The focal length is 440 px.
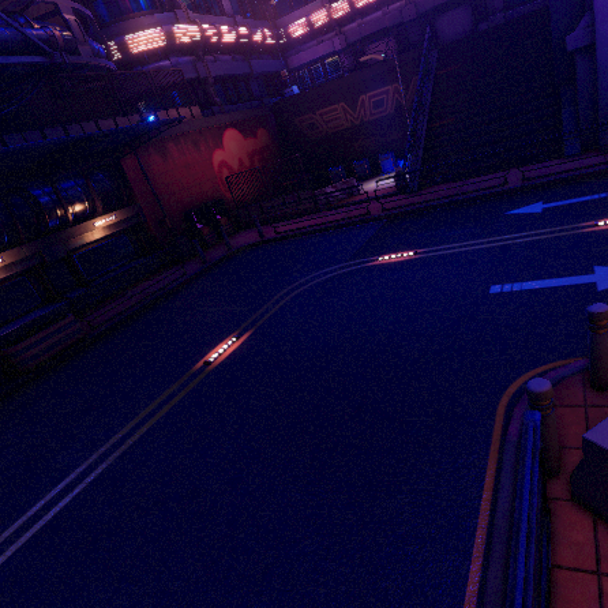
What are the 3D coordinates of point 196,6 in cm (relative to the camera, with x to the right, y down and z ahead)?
(-588, -1681, 2740)

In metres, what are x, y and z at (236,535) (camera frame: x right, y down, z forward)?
(-0.78, 2.75, 5.01)

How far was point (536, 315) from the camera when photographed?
23.6 ft

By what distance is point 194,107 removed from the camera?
25.5 meters

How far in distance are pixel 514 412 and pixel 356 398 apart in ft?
8.12

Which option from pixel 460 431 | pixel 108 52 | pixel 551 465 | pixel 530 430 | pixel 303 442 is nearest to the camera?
pixel 530 430

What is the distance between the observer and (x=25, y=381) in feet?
42.6

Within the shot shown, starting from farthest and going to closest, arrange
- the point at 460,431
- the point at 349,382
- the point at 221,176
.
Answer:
the point at 221,176 > the point at 349,382 > the point at 460,431

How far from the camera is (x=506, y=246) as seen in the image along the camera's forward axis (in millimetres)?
10624

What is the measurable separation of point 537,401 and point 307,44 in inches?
1387

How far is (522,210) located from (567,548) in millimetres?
11535

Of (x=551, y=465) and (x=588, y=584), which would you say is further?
(x=551, y=465)

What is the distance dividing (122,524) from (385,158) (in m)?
25.9

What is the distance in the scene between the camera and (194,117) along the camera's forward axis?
83.7 feet

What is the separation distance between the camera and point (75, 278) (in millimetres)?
19309

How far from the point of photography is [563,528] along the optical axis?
3.47 meters

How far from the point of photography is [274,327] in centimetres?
1072

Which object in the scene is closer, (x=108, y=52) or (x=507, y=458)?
(x=507, y=458)

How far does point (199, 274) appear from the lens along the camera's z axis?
19.0 m

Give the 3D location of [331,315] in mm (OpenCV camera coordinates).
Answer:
(706, 323, 10238)

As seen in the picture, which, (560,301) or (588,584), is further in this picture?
(560,301)

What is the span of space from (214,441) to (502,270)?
6932 millimetres

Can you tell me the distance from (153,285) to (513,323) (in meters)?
15.6
